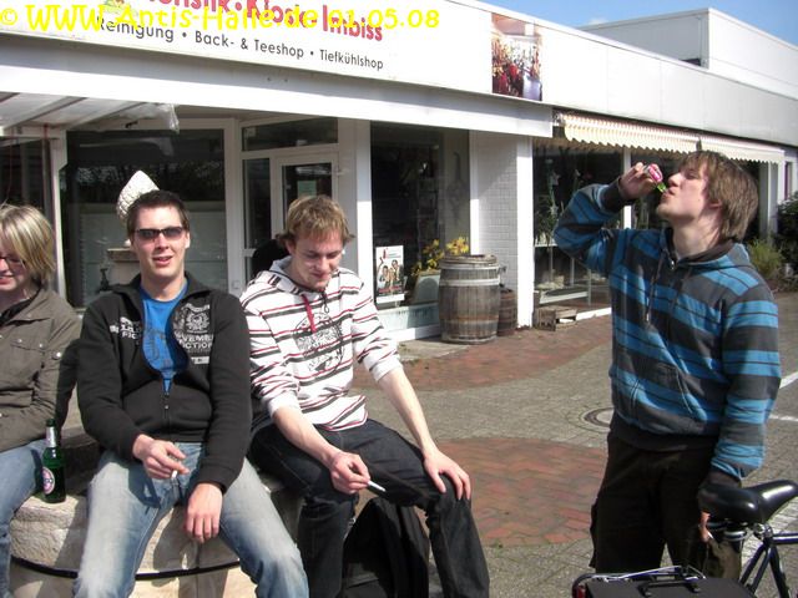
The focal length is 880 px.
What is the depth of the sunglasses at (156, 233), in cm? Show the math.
Opposite edges: (135, 234), (183, 231)
True size ≈ 13.7 cm
Size in the image = √((183 - 135)² + (234 - 231)²) = 48 px
Distance from the camera = focal length · true size / size in the image = 880 · 13.7 / 48 = 251.2 cm
